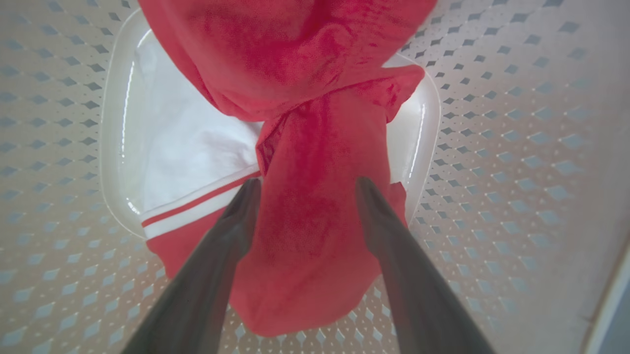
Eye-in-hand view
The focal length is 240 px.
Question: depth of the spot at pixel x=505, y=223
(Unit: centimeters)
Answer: 14.1 centimeters.

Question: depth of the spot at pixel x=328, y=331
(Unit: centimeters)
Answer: 15.8 centimeters.

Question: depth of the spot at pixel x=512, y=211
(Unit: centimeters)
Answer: 13.9 centimeters.

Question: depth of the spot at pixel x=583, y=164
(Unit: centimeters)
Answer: 11.1 centimeters.

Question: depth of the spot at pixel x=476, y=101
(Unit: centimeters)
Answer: 16.4 centimeters.

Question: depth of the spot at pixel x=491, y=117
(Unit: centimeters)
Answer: 15.5 centimeters.

